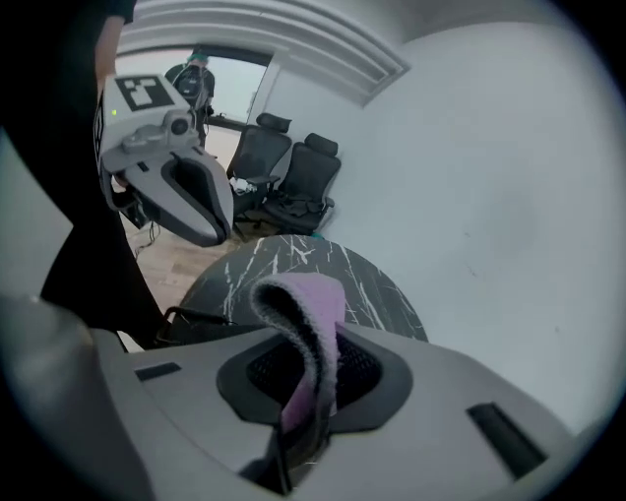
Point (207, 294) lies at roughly 29.0 cm from the camera.
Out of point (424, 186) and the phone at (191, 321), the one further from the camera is point (424, 186).
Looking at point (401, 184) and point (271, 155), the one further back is point (271, 155).
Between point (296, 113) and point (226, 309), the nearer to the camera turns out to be point (226, 309).
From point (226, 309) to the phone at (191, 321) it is 7.8 cm.
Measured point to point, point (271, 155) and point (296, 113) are 56.0 cm apart.
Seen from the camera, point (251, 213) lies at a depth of 136.6 cm.
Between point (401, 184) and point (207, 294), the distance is 97.7 cm.
